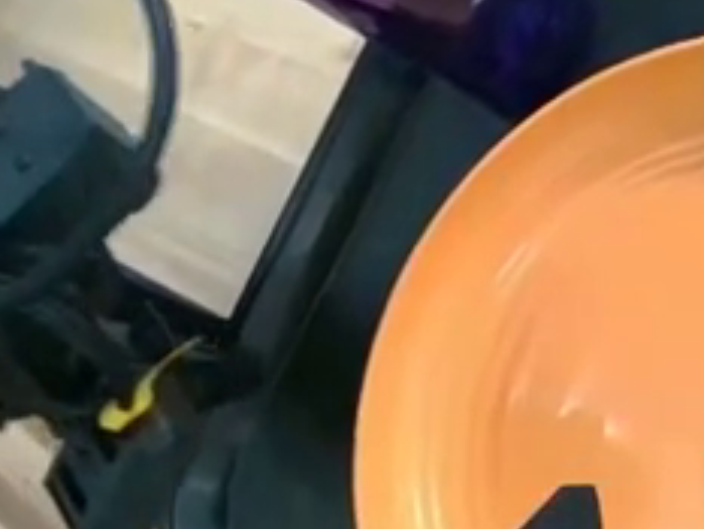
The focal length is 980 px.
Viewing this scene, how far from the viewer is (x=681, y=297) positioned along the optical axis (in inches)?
12.57

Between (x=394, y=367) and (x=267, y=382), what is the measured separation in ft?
0.287

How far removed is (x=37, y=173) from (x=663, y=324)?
200 millimetres

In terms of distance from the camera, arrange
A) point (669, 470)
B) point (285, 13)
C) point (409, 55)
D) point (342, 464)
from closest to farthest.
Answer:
point (669, 470) < point (409, 55) < point (342, 464) < point (285, 13)

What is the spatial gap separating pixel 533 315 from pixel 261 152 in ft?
0.589

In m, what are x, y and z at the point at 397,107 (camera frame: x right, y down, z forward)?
(0.021, -0.066, 0.429)

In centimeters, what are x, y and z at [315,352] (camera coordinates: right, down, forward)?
(-1.3, 3.7, 42.3)

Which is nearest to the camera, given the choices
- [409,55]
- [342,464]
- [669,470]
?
[669,470]

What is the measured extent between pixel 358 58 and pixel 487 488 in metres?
0.192

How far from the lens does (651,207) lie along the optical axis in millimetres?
332

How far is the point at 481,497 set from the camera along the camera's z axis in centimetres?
33.9

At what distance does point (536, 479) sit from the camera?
332 mm

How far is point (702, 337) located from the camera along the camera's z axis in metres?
0.312

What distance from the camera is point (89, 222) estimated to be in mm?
320

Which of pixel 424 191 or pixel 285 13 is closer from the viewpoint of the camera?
pixel 424 191

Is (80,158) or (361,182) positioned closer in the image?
(80,158)

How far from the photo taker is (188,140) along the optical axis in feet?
1.707

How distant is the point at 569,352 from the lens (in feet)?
1.115

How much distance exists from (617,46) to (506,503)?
0.583 ft

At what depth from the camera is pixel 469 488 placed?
34.4 centimetres

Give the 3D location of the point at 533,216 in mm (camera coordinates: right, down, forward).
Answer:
(67, -18, 359)

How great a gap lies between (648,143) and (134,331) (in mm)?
186
